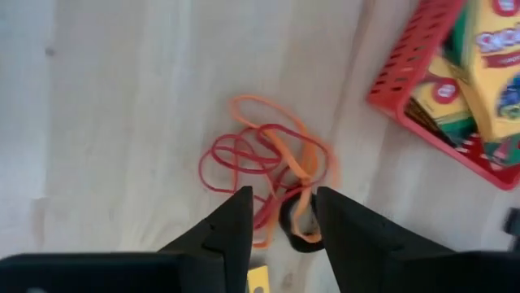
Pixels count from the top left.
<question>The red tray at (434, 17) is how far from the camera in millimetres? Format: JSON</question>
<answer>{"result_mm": 159}</answer>
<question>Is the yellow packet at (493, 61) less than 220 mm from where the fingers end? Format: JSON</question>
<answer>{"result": true}</answer>
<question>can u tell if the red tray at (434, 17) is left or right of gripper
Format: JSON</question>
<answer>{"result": "right"}</answer>
